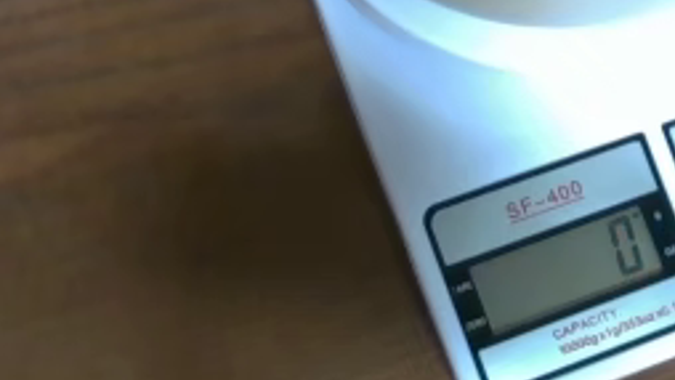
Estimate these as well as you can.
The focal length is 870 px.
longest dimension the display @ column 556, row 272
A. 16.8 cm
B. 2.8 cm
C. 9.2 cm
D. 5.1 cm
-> D
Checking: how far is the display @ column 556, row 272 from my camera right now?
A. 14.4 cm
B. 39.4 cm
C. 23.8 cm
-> C
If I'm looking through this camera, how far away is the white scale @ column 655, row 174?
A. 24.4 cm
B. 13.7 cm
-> A
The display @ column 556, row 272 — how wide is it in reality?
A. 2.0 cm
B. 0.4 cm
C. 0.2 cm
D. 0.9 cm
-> A
